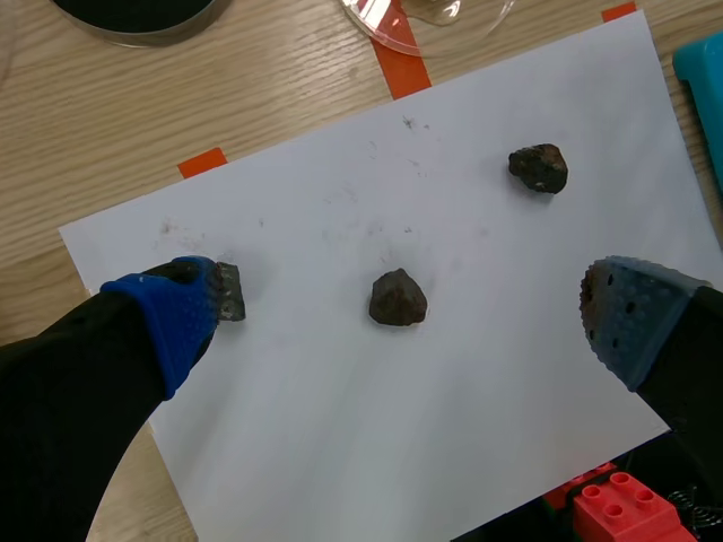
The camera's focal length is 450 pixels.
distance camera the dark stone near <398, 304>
0.193 m.

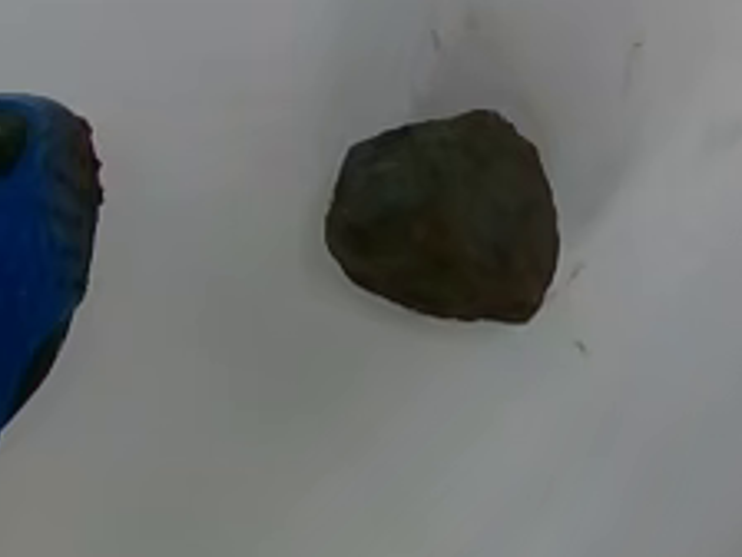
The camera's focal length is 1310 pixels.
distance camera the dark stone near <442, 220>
0.135 m.

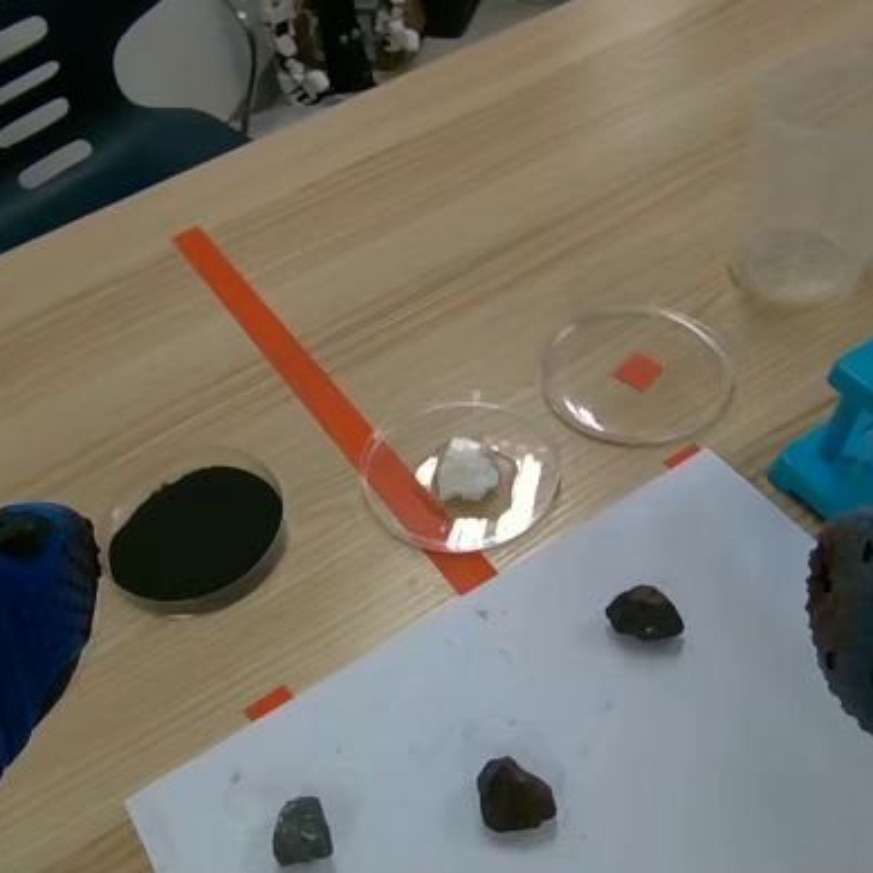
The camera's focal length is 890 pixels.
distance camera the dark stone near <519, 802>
0.306 m.

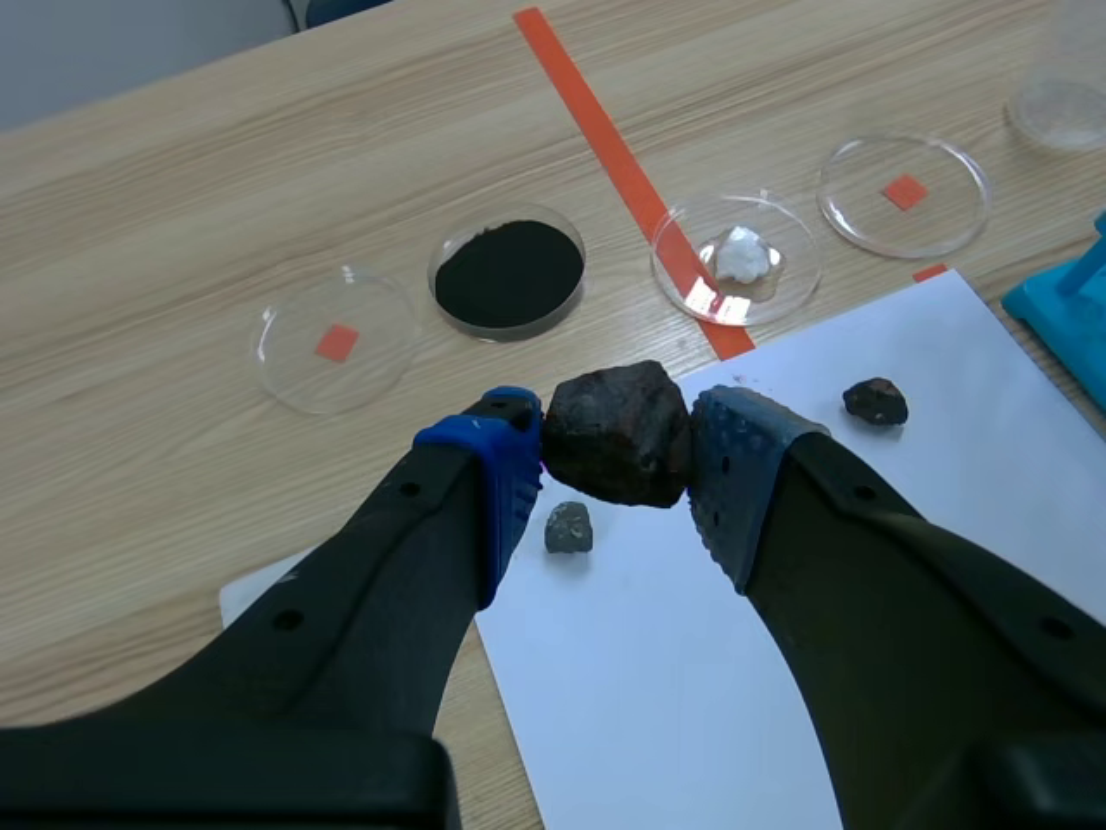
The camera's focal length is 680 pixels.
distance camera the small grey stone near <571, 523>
0.295 m.

